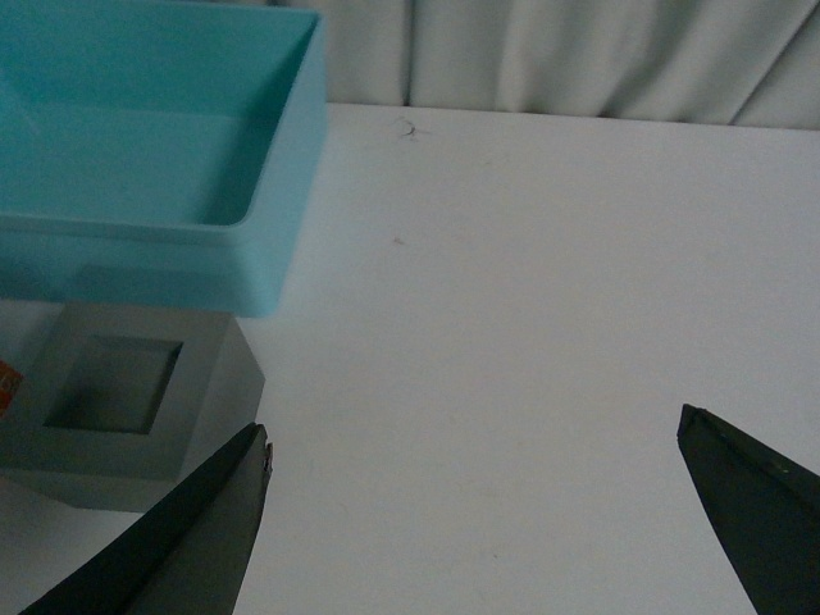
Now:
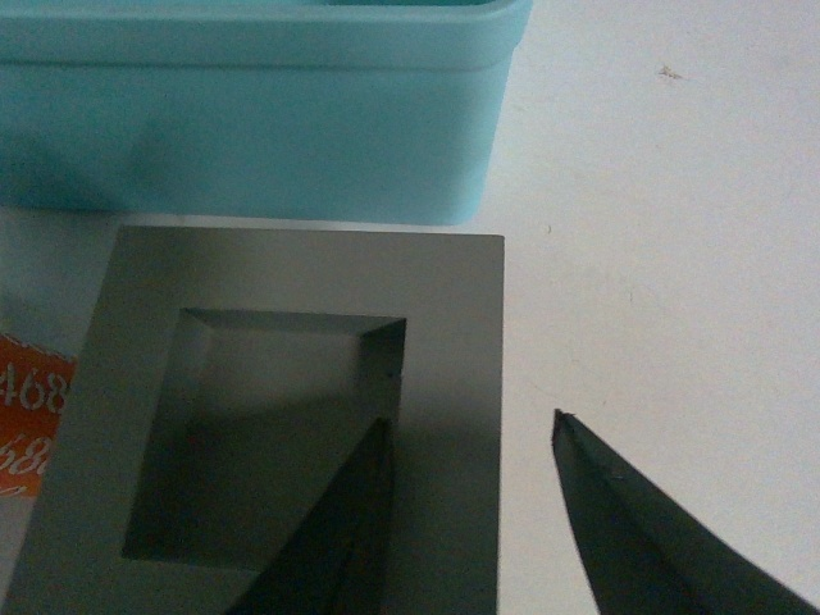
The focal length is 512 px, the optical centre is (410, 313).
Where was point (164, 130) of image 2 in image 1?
[96, 260]
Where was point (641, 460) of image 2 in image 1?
[337, 443]
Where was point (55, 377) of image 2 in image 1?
[14, 381]
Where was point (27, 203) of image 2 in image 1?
[8, 293]
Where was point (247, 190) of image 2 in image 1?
[141, 292]
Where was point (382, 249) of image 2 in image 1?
[176, 315]
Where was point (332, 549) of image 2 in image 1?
on the gripper
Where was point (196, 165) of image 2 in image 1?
[112, 278]
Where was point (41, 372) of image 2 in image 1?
[7, 376]
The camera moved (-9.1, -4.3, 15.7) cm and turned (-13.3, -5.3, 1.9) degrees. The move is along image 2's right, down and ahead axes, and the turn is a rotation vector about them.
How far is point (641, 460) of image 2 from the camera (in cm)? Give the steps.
In image 1: (337, 443)
Lens distortion: small
With the camera's turn undone = (337, 443) rotated by (13.3, 5.3, -1.9) degrees = (389, 322)
Disparity in x = 389 - 641 = -252 px
Pixels from centre = 389 - 410 = -21 px
Depth = (focal length * move right - pixels from centre * move ahead) / disparity = (512 * (-9.1) - (-21) * 15.7) / (-252) = (-4659.2 - (-329.7)) / (-252) = -4329.5 / (-252) = 17.2 cm
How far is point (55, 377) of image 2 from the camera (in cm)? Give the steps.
In image 1: (14, 381)
Lens distortion: small
With the camera's turn undone = (14, 381) rotated by (13.3, 5.3, -1.9) degrees = (87, 272)
Disparity in y = 272 - 377 = -105 px
Pixels from centre = 272 - 313 = -41 px
Depth = (focal length * move down - pixels from centre * move ahead) / disparity = (512 * (-4.3) - (-41) * 15.7) / (-105) = (-2201.6 - (-643.7)) / (-105) = -1557.9 / (-105) = 14.8 cm
